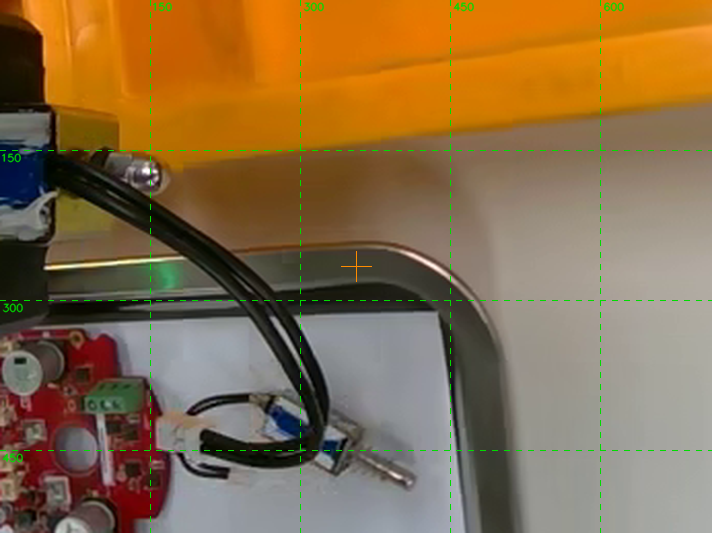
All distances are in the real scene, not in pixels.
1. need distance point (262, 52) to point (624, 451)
175 mm
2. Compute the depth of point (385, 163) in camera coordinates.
264 mm
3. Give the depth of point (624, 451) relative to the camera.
255 mm
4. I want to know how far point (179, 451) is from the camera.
308 mm
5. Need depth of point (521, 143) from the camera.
247 mm
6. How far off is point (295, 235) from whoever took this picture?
279 mm
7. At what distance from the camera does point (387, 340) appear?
272 mm
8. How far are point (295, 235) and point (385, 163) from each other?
41 mm
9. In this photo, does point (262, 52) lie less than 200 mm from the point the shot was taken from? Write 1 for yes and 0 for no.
0
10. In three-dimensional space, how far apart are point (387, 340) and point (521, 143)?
79 mm
